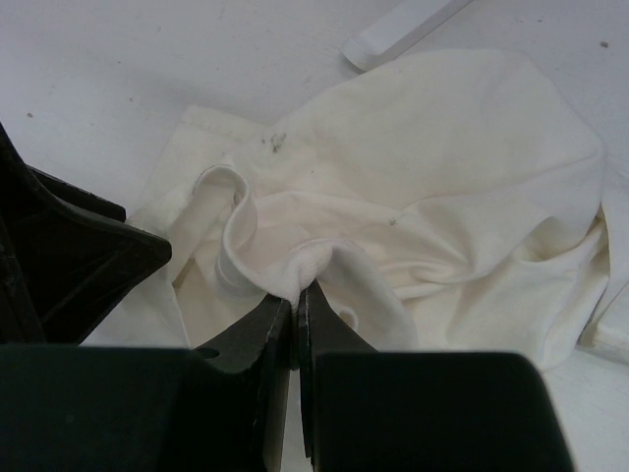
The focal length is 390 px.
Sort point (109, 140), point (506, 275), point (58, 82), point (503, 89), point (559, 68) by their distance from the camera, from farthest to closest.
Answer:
point (58, 82)
point (109, 140)
point (559, 68)
point (503, 89)
point (506, 275)

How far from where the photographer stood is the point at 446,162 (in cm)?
26.4

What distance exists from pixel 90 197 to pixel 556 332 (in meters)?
0.277

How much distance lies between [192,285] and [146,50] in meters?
0.258

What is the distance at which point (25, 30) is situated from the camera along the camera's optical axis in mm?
403

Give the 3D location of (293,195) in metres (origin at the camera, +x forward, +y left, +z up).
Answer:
(0.276, 0.015, 0.033)

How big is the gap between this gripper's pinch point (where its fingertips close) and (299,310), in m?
0.032

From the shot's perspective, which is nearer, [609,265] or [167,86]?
[609,265]

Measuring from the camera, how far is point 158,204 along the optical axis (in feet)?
0.740

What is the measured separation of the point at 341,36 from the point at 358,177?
164mm

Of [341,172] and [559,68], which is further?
[559,68]

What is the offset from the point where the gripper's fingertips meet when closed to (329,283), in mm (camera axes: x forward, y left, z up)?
(20, -13, -2)

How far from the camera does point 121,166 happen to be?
349 millimetres

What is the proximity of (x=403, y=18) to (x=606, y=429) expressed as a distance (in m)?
0.346

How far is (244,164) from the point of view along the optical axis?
0.298 meters

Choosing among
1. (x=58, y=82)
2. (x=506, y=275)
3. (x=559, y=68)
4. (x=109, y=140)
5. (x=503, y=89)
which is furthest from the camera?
(x=58, y=82)

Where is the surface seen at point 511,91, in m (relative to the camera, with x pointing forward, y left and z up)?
(0.256, -0.132, 0.101)

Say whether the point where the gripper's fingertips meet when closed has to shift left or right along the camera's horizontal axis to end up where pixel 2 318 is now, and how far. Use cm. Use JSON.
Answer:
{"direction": "left", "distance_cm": 9.6}

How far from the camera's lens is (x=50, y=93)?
1.244ft

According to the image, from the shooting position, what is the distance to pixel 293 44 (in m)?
0.359

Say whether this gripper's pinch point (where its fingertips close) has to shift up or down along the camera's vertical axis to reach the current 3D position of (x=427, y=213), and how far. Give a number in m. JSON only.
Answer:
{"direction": "up", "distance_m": 0.035}

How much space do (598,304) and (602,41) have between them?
232 millimetres

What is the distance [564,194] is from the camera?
0.224 meters

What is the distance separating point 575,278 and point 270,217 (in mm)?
196

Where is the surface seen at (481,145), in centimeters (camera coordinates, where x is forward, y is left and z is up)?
(26.0, -11.3, 6.6)

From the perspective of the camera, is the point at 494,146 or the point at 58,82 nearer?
the point at 494,146

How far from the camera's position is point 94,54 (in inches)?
15.15
